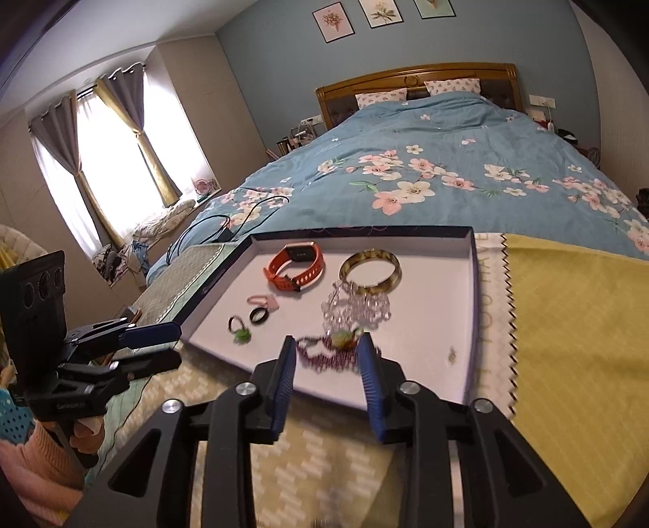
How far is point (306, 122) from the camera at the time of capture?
2196mm

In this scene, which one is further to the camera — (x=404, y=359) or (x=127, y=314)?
(x=127, y=314)

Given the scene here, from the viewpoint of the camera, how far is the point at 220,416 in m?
0.062

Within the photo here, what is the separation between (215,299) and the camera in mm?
305

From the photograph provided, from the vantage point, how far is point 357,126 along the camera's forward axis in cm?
140.5

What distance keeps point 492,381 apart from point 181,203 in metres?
2.581

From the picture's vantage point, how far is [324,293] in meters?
0.254

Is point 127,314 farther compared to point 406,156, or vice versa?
point 406,156

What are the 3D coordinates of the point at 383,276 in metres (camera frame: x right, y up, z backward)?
(0.058, 0.005, -0.243)

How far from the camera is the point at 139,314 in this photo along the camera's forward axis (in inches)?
14.17

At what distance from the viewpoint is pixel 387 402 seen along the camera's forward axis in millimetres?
73

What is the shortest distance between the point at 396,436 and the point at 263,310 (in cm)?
21.8

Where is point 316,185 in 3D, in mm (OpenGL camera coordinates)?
(-26, 258, -638)

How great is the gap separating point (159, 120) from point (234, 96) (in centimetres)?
89.2

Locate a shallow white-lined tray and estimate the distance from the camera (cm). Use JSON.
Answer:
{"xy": [467, 325], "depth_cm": 17.2}

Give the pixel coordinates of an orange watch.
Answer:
(298, 270)

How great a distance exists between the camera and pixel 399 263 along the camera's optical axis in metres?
0.240

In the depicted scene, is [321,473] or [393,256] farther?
[393,256]

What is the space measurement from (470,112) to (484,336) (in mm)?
1619

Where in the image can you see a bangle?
[371, 268]
